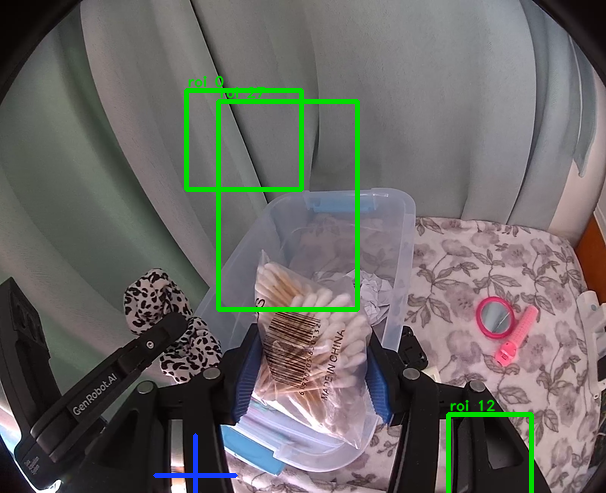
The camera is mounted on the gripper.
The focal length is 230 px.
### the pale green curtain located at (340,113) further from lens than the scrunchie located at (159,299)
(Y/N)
Y

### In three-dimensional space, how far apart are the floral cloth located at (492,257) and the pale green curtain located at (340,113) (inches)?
14.2 in

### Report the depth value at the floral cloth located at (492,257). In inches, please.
12.8 in

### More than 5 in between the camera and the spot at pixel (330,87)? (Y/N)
Y

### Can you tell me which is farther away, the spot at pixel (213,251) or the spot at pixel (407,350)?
the spot at pixel (213,251)

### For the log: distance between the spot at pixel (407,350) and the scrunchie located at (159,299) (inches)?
11.2 in

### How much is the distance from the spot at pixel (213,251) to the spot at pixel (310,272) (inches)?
7.6 in

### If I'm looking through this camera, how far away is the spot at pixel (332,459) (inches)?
4.5 in

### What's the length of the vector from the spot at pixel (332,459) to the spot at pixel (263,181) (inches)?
15.7 in

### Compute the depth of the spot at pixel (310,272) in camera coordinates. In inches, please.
17.4 in

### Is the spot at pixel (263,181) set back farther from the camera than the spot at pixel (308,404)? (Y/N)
Y

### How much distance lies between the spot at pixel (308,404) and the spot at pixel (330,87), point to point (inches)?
13.8 in

